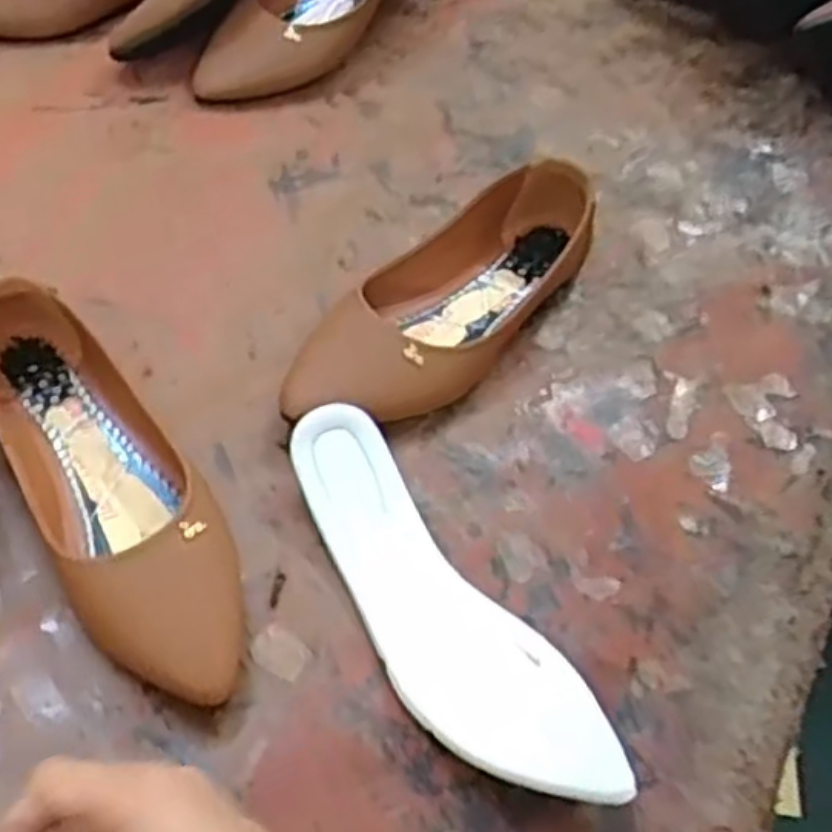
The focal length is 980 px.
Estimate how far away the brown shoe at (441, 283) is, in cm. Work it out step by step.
Opposite edges: (286, 420), (593, 191)
Actual span across the line of sight ≈ 23.0 cm
Span in the image = sqrt((593 - 286)^2 + (420 - 191)^2) = 383 px
Distance from the camera = focal length * actual span / span in the image = 980 * 23.0 / 383 = 58.9 cm
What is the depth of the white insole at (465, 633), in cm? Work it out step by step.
Opposite edges: (307, 412), (628, 804)
Actual span across the line of sight ≈ 25.1 cm
Span in the image = sqrt((628 - 307)^2 + (804 - 412)^2) = 507 px
Distance from the camera = focal length * actual span / span in the image = 980 * 25.1 / 507 = 48.5 cm
